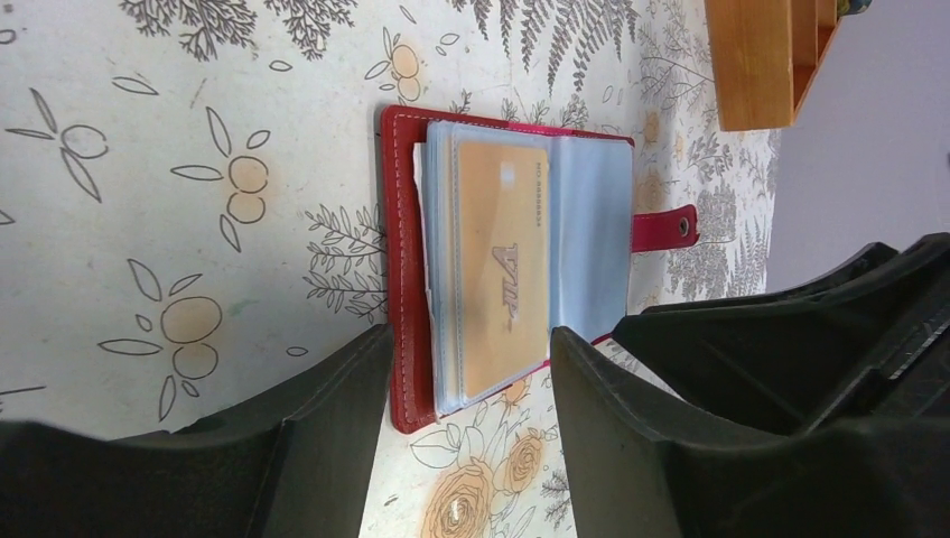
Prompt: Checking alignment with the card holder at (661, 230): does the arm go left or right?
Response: Right.

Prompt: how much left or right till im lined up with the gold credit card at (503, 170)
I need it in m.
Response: Right by 0.011 meters.

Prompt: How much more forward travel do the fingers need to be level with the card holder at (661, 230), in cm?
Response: 9.5 centimeters.

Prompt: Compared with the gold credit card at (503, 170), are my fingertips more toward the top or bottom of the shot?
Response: Bottom.

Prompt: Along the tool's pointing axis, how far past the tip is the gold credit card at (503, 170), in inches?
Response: 2.2 inches.

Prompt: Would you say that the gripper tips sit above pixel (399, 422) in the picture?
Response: Yes.

